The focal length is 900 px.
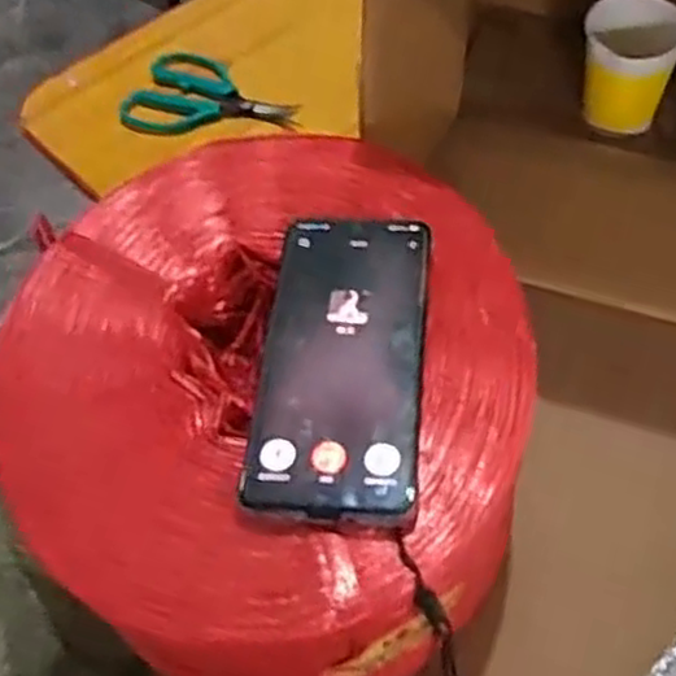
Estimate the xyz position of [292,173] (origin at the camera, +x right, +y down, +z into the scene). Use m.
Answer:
(-0.026, -0.093, 0.509)

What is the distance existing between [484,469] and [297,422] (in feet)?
0.283

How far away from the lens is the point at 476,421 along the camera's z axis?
41.5 cm

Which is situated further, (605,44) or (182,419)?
(605,44)

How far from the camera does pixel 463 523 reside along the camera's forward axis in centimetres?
39.2

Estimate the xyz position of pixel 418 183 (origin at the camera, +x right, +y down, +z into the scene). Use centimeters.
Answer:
(4.5, -8.7, 50.5)

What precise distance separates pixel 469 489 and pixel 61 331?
21.9cm

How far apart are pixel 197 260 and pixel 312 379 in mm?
109

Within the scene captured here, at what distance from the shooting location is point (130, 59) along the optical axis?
84.2 centimetres

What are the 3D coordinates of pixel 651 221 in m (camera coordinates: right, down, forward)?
(0.213, -0.079, 0.601)

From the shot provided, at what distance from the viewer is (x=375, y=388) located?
0.415 m

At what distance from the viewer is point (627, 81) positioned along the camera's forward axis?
2.084 feet

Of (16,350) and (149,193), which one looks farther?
(149,193)

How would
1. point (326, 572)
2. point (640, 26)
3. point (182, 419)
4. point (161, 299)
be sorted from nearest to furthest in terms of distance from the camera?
1. point (326, 572)
2. point (182, 419)
3. point (161, 299)
4. point (640, 26)

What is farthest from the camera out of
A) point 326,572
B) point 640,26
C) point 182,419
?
point 640,26

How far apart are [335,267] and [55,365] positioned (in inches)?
5.71

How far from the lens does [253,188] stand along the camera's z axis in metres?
0.508

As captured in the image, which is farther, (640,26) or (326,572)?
(640,26)

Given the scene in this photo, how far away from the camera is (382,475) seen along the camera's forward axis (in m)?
0.390

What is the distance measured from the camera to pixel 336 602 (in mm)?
374

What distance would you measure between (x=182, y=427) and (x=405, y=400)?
4.09 inches

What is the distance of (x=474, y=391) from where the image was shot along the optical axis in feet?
1.391

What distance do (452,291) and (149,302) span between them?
157 millimetres
